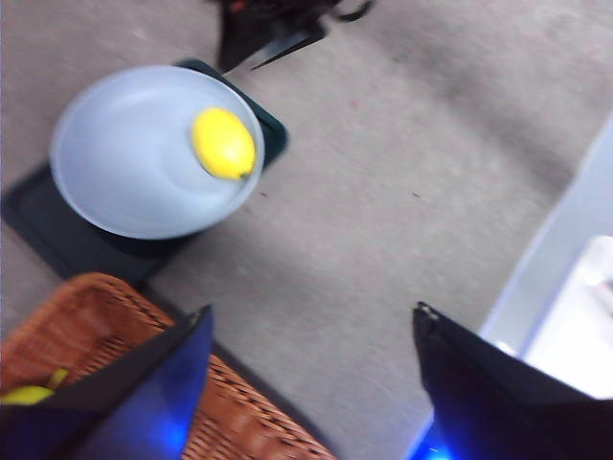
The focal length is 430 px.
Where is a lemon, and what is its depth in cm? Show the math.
Location: (222, 143)
Edges: (206, 109), (240, 178)
Apparent size = √((240 - 206)² + (178 - 109)²) = 77 px
Actual size ≈ 7.5 cm
Distance = focal length × actual size / apparent size = 430 × 7.5 / 77 = 41.9 cm
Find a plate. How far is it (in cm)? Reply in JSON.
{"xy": [125, 163], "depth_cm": 45.9}
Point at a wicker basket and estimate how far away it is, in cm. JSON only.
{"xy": [87, 317], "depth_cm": 36.9}
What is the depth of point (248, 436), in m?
0.097
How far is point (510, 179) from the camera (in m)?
0.494
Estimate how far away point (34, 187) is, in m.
0.444
